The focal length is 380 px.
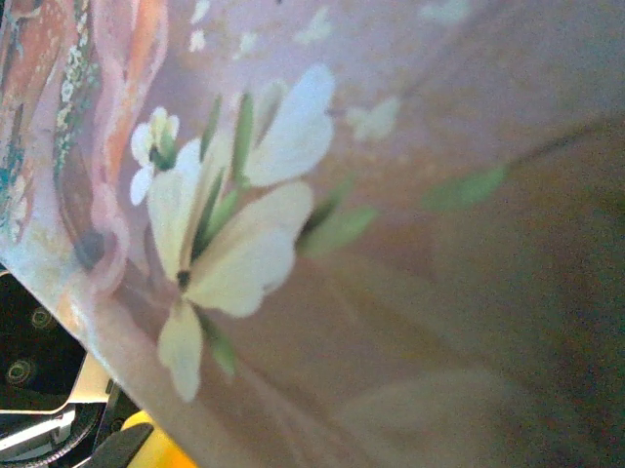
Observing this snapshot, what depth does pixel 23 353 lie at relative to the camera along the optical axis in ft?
0.39

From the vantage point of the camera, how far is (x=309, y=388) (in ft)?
0.22

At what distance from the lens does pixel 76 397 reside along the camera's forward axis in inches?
5.31

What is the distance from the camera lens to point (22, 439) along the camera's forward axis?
0.18 metres

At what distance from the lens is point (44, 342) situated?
0.12 m

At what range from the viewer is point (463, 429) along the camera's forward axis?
0.05 m

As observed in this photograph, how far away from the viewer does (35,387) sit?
121 millimetres
